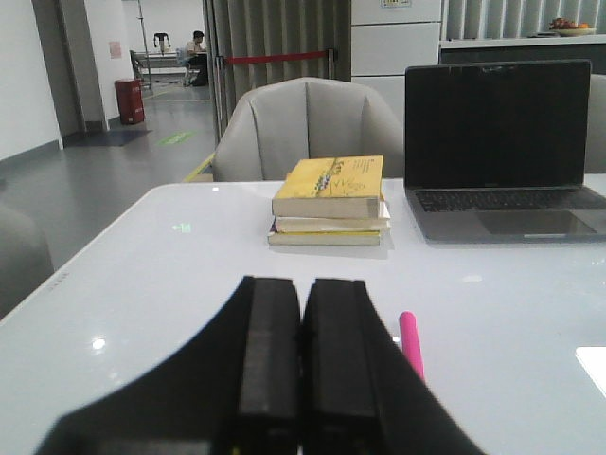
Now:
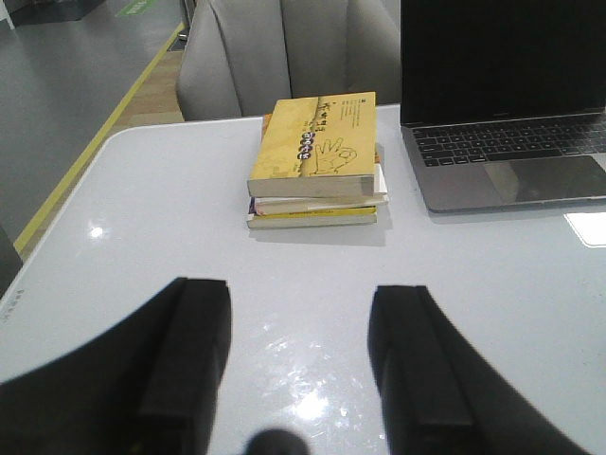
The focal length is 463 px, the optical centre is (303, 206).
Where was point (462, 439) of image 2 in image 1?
on the gripper
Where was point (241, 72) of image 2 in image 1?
[269, 158]
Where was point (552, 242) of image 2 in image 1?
[533, 261]
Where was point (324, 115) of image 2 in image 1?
[339, 167]
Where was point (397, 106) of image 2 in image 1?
[401, 180]
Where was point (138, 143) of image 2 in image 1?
[177, 193]
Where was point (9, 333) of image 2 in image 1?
[54, 298]
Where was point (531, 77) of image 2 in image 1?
[515, 154]
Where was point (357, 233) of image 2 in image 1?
[363, 251]
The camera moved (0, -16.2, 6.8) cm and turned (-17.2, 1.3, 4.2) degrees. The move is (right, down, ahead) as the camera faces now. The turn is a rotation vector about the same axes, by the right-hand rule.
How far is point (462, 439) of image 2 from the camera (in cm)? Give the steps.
Same point in image 1: it moves with the camera, so can't triangulate
Depth by eye ≈ 7.1 cm
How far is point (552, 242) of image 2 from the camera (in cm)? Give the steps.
Same point in image 1: (533, 261)
Lens distortion: small
With the camera's turn undone = (533, 261) rotated by (17.2, -1.3, -4.2) degrees = (522, 104)
Parallax in y = 104 - 242 = -138 px
Pixels from centre = 104 - 206 = -102 px
Depth = (focal length · move down - pixels from centre · move ahead) / parallax = (463 · (-16.2) - (-102) · 6.8) / (-138) = (-7500.6 - (-693.6)) / (-138) = -6807 / (-138) = 49.3 cm
